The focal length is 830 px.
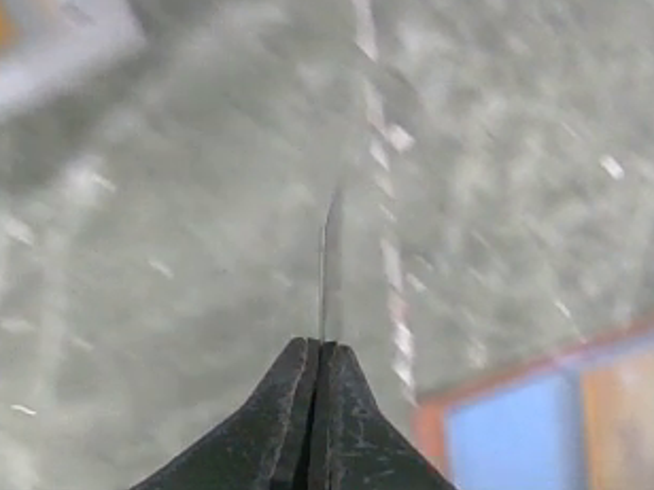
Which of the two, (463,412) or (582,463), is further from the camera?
(582,463)

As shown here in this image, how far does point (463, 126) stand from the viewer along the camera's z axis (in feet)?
1.12

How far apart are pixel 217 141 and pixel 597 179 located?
0.18 m

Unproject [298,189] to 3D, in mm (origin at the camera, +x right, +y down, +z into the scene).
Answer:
(-11, -21, 318)

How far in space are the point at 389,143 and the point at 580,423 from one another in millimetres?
167

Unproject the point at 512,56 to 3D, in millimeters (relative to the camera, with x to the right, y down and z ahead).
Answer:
(78, -79, 346)

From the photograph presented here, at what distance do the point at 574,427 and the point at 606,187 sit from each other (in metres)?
0.11

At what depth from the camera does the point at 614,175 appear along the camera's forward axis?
379mm

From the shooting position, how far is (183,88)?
0.964 ft

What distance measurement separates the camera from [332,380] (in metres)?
0.12

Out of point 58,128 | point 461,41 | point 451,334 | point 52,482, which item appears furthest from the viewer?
point 451,334

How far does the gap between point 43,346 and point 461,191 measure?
0.17m

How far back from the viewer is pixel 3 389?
0.945ft

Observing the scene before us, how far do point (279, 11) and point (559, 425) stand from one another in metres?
0.23

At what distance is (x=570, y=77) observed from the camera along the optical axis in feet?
1.18

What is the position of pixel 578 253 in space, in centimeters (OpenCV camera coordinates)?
(11.6, 0.4, 38.0)

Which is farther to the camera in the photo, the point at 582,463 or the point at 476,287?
the point at 582,463

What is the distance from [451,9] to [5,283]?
0.20 m

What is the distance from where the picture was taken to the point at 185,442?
31.9cm

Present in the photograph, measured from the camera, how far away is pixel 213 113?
300 millimetres

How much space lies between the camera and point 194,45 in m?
0.29

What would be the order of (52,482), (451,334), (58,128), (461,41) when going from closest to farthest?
(58,128) → (52,482) → (461,41) → (451,334)

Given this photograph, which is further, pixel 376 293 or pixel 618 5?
pixel 618 5
